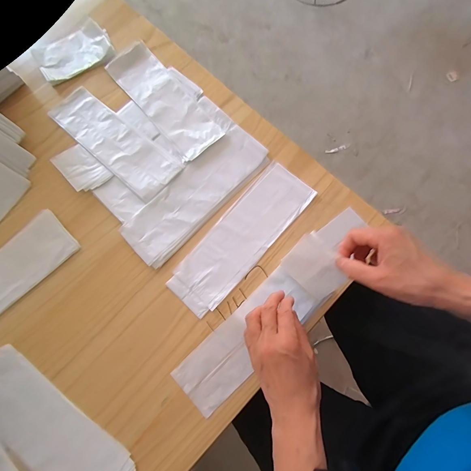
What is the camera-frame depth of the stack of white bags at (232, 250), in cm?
44.6
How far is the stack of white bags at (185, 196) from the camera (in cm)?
45.8
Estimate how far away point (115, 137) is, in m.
0.476
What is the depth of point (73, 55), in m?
0.511
